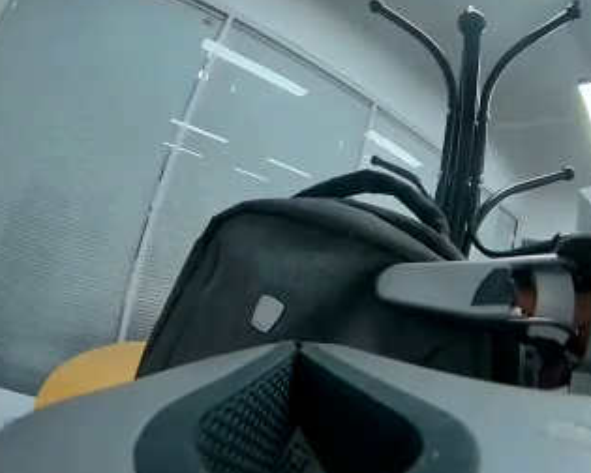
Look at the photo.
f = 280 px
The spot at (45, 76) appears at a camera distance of 903 mm.
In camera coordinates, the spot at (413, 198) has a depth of 213 mm.
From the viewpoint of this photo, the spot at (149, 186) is 1220 mm away.
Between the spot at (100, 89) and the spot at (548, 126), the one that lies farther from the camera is the spot at (548, 126).
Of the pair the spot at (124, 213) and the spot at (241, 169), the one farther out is the spot at (241, 169).
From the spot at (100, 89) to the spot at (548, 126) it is 4080 mm.
